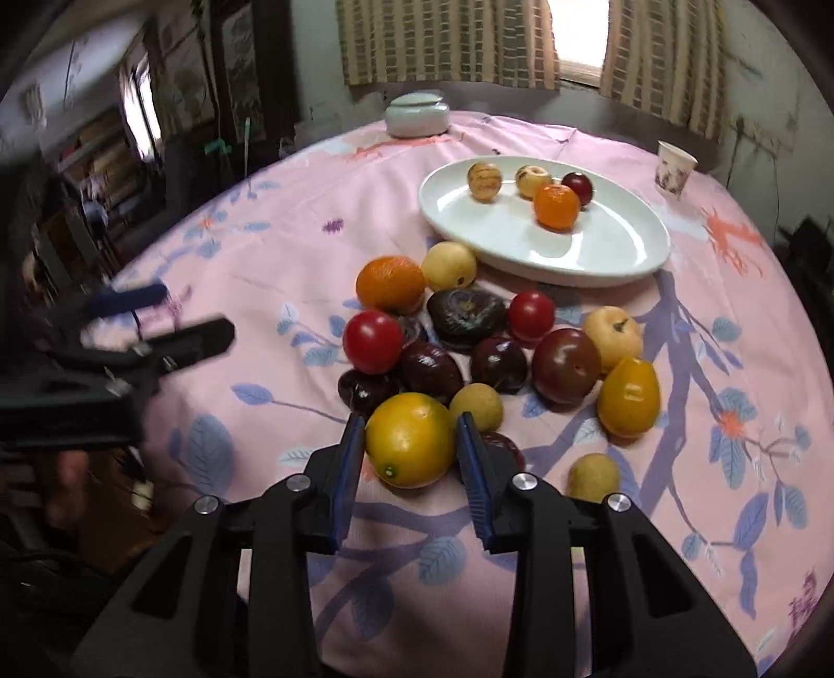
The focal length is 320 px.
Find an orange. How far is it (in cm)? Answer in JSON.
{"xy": [389, 283], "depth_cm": 19.5}
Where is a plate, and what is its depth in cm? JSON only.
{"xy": [618, 241], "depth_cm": 26.1}
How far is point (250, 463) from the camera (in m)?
0.142
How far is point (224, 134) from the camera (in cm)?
142.1
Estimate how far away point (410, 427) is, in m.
0.118
